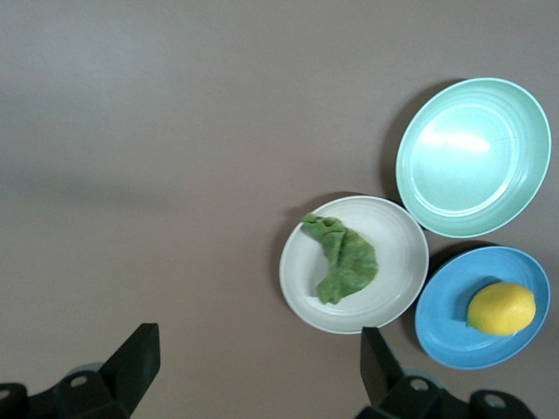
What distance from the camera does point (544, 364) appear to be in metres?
0.543

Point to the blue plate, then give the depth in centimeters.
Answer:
(443, 329), 49.9 centimeters

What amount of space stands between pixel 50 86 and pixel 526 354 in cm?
76.7

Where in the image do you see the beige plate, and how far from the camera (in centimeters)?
(396,290), 47.1 centimeters

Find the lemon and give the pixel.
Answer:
[501,308]

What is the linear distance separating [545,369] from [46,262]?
2.513 ft

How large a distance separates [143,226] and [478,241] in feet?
1.501

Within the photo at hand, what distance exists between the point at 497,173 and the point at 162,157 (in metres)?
0.431

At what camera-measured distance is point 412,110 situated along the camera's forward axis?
16.74 inches

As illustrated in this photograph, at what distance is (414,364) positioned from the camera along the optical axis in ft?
1.727

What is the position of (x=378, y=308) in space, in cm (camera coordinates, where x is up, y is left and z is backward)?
(-13.9, -13.9, -47.9)

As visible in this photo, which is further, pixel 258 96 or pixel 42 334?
pixel 42 334

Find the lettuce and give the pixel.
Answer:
[343,257]

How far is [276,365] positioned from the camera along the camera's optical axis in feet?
1.675

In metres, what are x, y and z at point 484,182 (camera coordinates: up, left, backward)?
(0.035, -0.269, -0.446)

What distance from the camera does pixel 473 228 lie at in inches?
17.75

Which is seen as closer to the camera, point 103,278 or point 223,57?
point 223,57

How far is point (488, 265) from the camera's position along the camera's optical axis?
47.7 cm

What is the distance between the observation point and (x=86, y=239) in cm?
44.2

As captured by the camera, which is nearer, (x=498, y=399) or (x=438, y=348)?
(x=498, y=399)

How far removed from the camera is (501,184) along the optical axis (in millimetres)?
449
